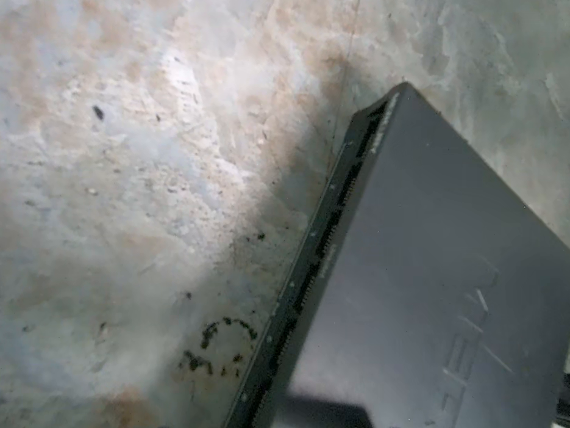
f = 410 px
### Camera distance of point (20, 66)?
8.6 cm

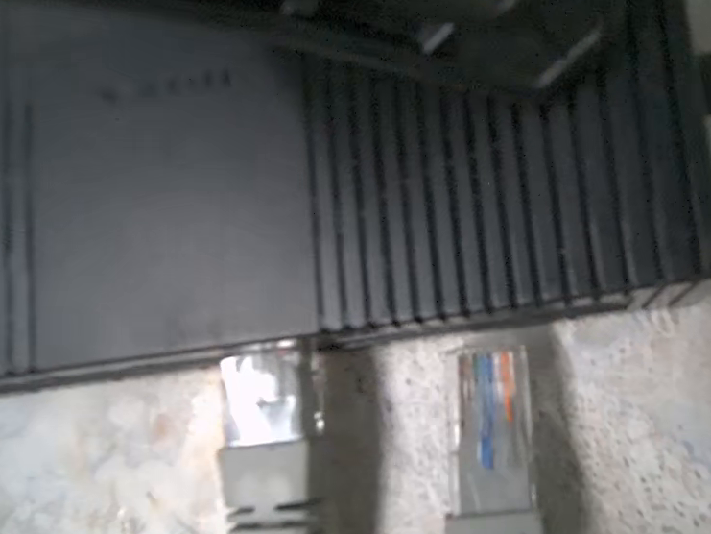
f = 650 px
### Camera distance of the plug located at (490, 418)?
8.6 cm

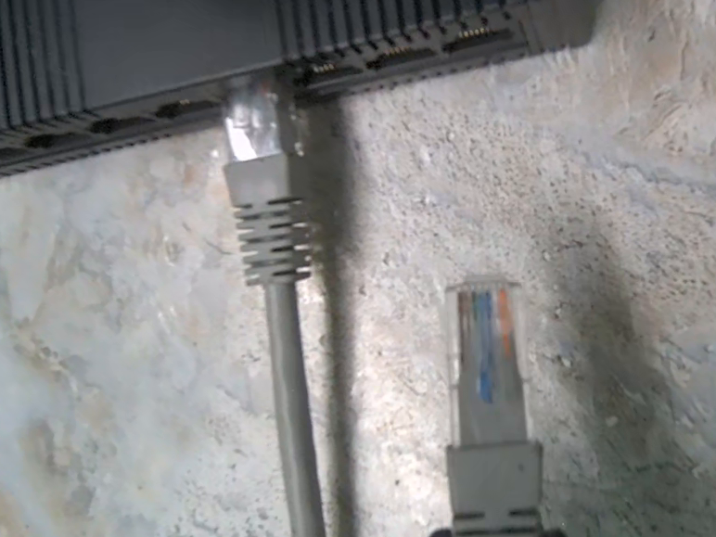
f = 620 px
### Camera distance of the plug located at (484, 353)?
8.8 cm

